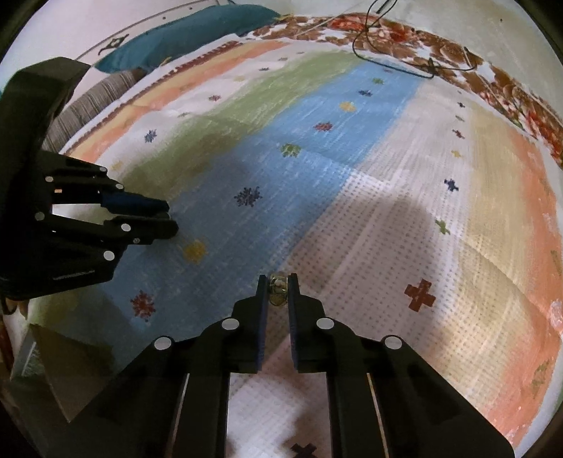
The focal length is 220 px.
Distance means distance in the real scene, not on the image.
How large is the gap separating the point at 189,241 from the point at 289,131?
0.467 ft

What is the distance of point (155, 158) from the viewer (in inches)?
8.27

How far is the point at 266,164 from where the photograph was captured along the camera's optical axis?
18.3 cm

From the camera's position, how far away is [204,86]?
0.312m

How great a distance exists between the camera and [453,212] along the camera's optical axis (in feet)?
0.445

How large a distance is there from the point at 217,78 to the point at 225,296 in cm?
38.6

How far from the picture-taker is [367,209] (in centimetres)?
14.6

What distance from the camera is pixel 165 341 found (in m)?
0.063

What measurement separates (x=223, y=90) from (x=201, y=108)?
5.9cm

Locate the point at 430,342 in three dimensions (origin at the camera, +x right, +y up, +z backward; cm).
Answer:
(8.8, -6.7, -9.4)

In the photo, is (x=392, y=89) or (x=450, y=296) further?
(x=392, y=89)

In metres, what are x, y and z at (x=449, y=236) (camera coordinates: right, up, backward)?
(0.123, -0.005, -0.126)

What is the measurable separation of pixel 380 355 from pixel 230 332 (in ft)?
0.180

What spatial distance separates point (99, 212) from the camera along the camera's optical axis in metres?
0.176

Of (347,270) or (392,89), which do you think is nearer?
(347,270)

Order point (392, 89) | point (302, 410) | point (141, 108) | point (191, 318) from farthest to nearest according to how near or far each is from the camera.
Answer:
point (141, 108) → point (392, 89) → point (191, 318) → point (302, 410)

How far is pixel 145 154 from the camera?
0.218 metres

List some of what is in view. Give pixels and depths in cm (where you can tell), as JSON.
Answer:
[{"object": "small gold ornate jewel", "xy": [278, 288], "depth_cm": 12.0}, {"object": "teal cushion", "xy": [185, 36]}]
